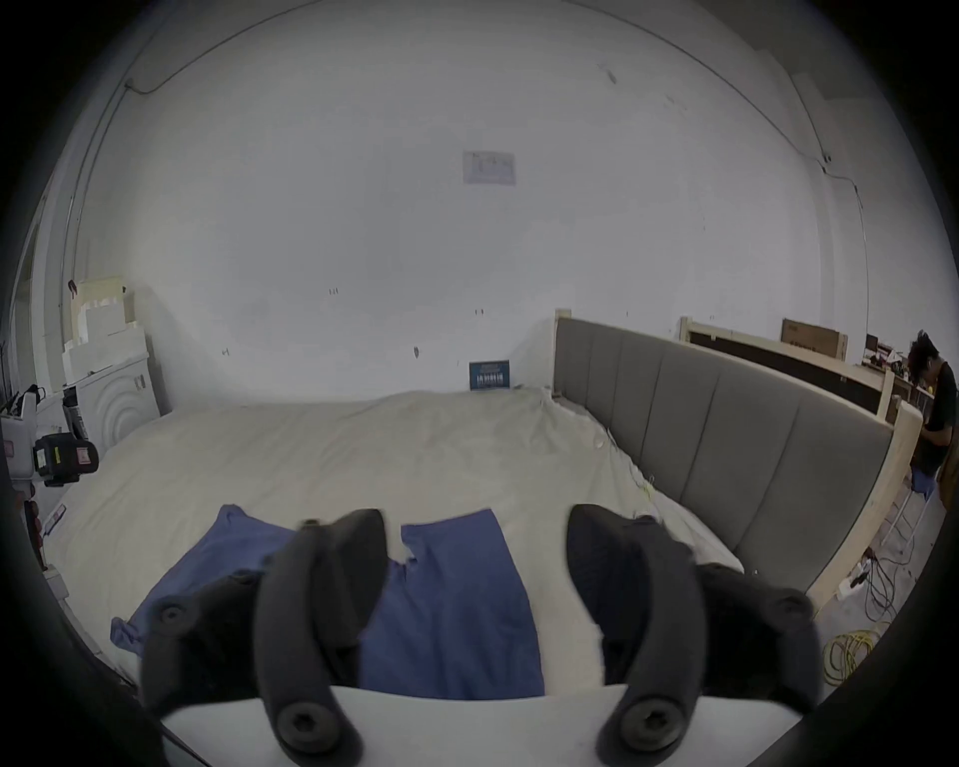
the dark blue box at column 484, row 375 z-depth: 124 cm
